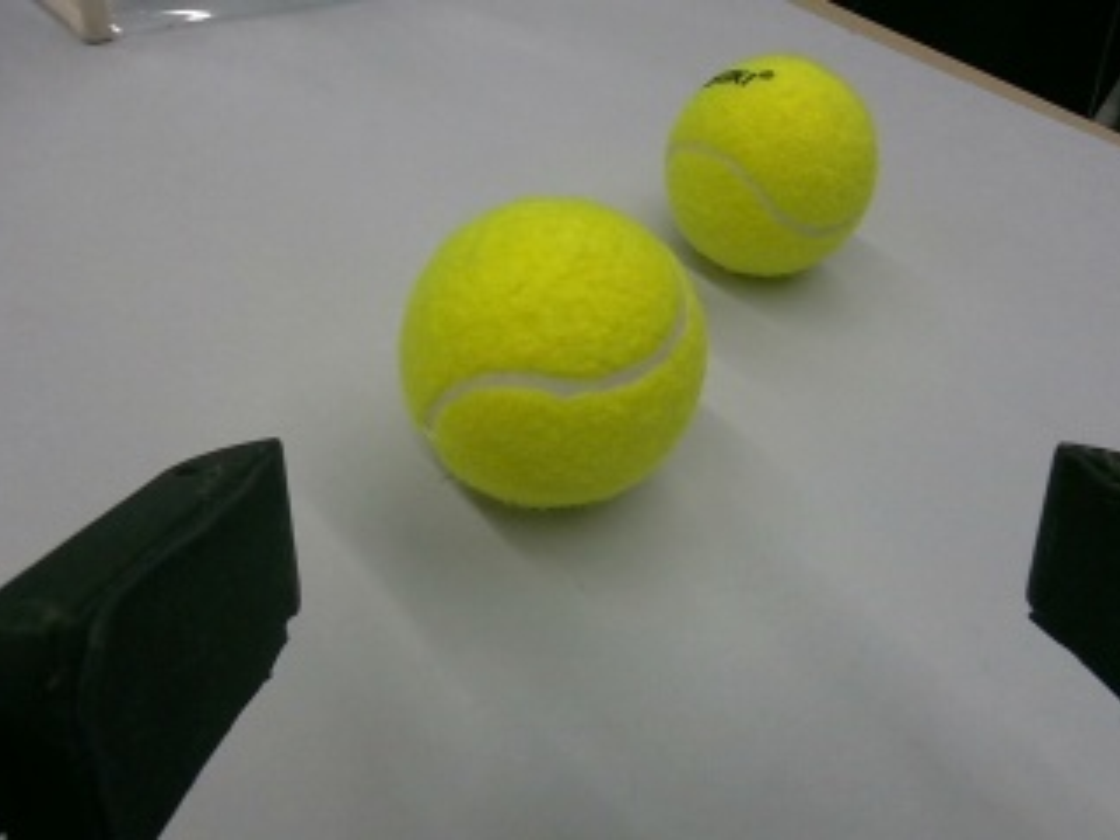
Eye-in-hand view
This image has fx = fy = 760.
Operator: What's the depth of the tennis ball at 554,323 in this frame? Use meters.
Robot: I'd say 0.137m.
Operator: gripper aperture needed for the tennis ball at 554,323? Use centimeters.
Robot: I'd say 6.1cm.
